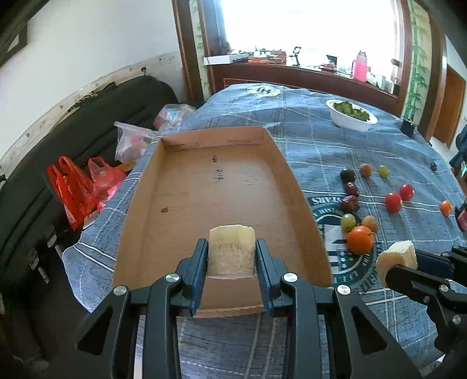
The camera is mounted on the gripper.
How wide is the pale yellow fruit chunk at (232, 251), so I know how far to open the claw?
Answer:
2.8 centimetres.
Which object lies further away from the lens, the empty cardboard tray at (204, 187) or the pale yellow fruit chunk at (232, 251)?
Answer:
The empty cardboard tray.
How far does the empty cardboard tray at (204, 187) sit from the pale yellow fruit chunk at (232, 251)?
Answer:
16.9 centimetres.
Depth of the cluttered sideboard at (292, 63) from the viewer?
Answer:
73.6 centimetres.
